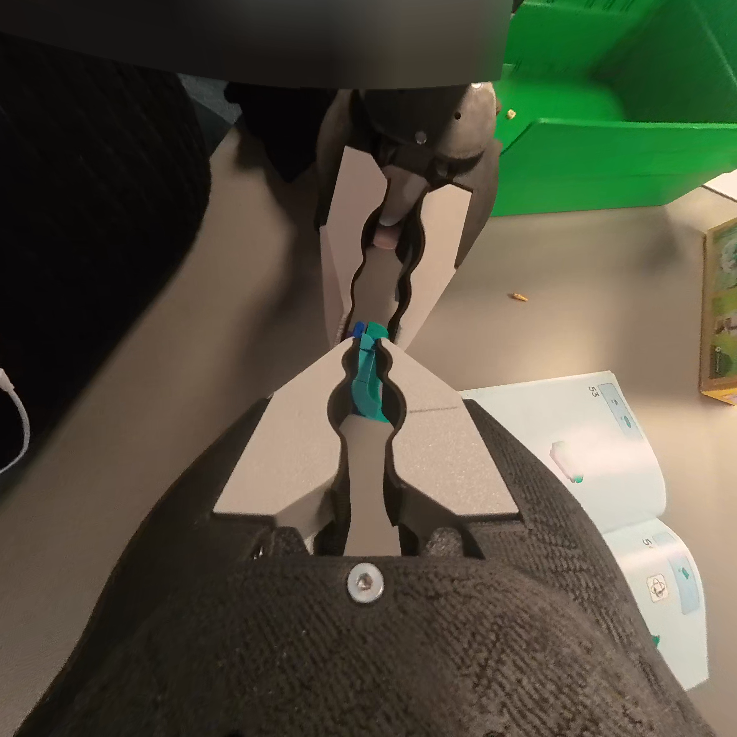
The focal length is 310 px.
(1) Order the spot at (219, 531) and the spot at (482, 134) by distance to the camera: which is closest?
Solution: The spot at (219, 531).
(2) Need to know the nearer one: the spot at (676, 589) or the spot at (457, 230).
Solution: The spot at (457, 230).
(3) distance the spot at (37, 626) and the spot at (683, 571)
Solution: Approx. 42.2cm.
(4) What is the distance between the camera and the spot at (710, 653)?
Solution: Approx. 24.2cm.
(5) Which is at a greater distance from the camera, the spot at (683, 571) or the spot at (37, 626)?
Solution: The spot at (683, 571).
